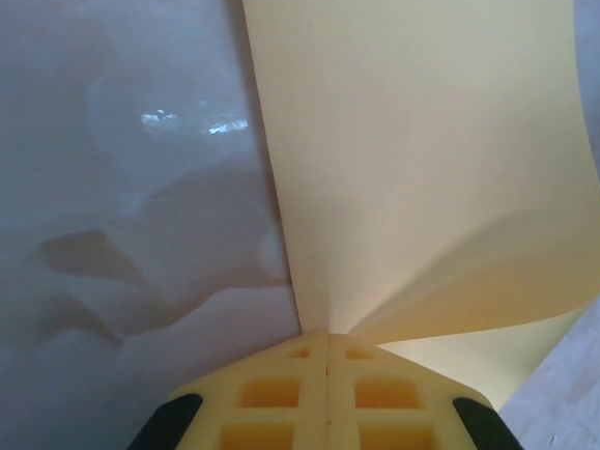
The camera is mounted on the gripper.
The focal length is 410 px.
up or down, end-effector frame, gripper line to the paper at (415, 139), how far

Up: 44mm

Does reaching the paper at (415, 139) mean moving the hand left or right?

Right

how far ahead of the gripper tips is the paper at (415, 139) along its axis

22mm

